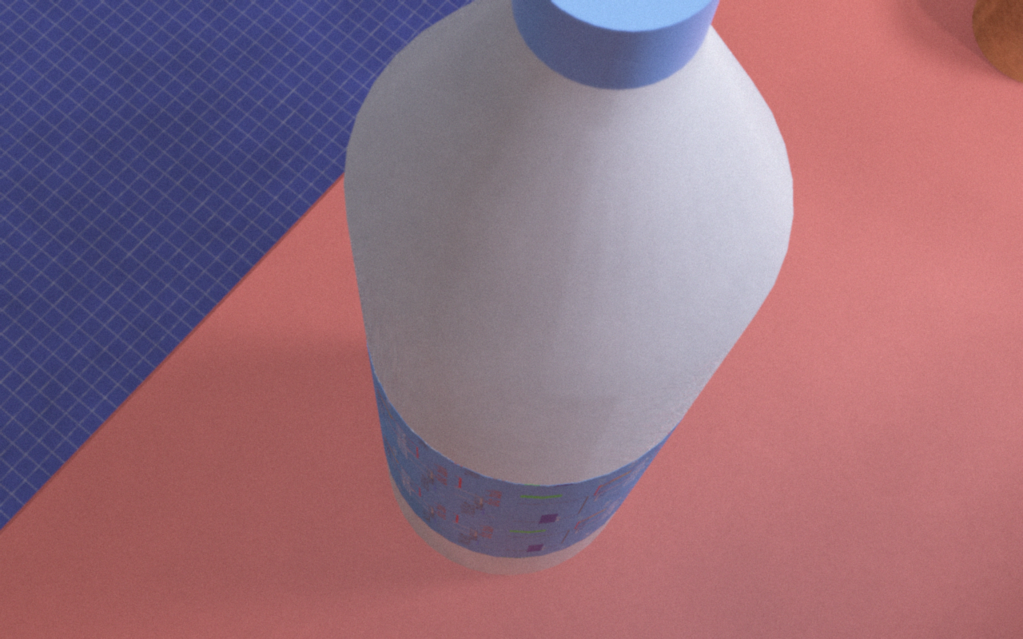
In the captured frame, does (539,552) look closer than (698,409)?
Yes

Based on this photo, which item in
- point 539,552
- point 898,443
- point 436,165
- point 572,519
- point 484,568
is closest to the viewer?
point 436,165

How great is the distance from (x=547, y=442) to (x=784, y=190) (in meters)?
0.07

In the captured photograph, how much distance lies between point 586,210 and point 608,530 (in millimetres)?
274

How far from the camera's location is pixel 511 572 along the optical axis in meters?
0.45

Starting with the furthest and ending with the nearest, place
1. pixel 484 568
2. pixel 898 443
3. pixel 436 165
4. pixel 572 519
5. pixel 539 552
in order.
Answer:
pixel 898 443
pixel 484 568
pixel 539 552
pixel 572 519
pixel 436 165

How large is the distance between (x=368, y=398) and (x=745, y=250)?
10.38 inches

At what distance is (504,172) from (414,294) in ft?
0.12

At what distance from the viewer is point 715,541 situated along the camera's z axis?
46.3 centimetres

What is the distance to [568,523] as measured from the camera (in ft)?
1.21

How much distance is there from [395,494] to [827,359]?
17.2cm

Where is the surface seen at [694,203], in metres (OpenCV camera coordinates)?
(0.030, -0.019, 0.213)

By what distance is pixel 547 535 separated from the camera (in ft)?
1.25

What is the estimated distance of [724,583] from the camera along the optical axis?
1.503ft

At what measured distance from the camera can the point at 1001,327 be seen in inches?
19.55

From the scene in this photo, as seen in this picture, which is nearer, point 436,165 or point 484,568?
point 436,165

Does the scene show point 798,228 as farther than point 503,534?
Yes

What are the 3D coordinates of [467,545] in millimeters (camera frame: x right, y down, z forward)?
(-14, 73, 412)

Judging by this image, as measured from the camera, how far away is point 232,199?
1.49m

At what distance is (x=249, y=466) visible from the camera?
463 mm

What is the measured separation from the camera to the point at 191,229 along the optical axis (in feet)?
4.83

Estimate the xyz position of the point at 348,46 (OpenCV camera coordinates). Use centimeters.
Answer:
(-19.9, -33.3, 156.3)

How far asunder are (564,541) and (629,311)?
7.57 inches
